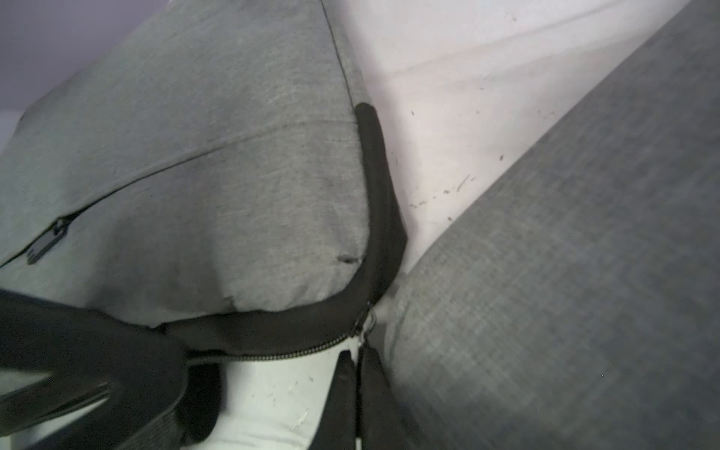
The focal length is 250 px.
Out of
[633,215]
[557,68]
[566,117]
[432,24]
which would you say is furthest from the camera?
[432,24]

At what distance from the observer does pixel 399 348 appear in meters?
0.093

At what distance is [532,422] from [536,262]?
0.041 meters

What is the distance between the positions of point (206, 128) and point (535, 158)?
0.148m

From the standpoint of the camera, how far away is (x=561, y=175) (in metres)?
0.082

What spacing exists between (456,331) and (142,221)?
15.1cm

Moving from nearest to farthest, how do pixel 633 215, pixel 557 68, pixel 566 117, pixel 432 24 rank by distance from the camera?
pixel 633 215 → pixel 566 117 → pixel 557 68 → pixel 432 24

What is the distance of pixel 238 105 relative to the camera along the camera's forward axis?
126 mm

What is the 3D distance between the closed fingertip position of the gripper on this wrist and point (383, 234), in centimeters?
4.7

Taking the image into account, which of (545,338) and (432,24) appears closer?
(545,338)

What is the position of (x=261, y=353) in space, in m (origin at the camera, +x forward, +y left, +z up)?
(0.106, 0.040, -0.052)

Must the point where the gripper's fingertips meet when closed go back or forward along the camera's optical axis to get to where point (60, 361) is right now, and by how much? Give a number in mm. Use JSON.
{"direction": "back", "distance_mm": 28}

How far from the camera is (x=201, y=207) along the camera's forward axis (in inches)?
4.56

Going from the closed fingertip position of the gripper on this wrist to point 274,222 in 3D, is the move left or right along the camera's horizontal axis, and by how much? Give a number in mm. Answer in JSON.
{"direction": "left", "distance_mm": 34}

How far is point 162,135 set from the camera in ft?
0.464

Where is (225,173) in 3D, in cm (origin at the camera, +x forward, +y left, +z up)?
(11.6, 6.0, 2.1)

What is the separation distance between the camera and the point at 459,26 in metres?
0.141

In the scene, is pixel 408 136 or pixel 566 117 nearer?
pixel 566 117

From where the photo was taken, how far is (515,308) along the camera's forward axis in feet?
0.255

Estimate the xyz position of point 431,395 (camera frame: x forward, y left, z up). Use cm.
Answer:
(8.1, -2.4, -5.2)

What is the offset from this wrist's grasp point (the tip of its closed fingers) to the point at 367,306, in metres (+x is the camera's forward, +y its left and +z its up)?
(0.002, -0.004, 0.020)

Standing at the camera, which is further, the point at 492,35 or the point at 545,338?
the point at 492,35

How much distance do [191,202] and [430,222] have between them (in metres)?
0.110

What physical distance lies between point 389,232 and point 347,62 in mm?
79

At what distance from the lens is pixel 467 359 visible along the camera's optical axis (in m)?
0.079

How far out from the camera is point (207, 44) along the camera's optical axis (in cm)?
15.9

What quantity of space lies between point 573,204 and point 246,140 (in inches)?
5.01
